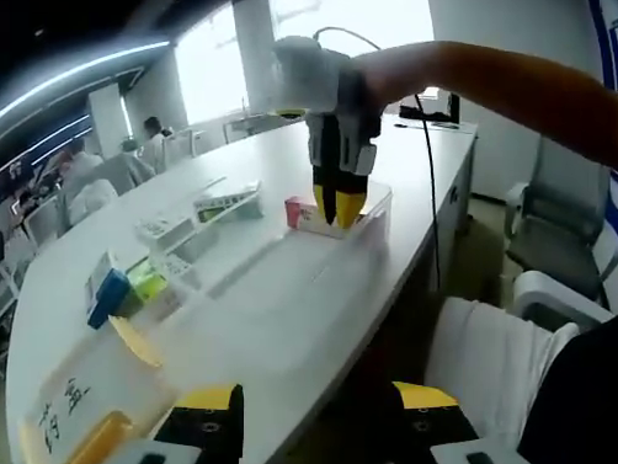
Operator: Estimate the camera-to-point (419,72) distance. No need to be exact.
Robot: ~20 cm
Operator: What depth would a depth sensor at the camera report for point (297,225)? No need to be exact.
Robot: ~38 cm
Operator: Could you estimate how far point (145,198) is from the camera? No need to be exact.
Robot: ~77 cm
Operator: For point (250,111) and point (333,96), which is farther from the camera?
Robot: point (250,111)
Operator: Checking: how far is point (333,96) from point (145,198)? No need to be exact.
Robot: ~81 cm
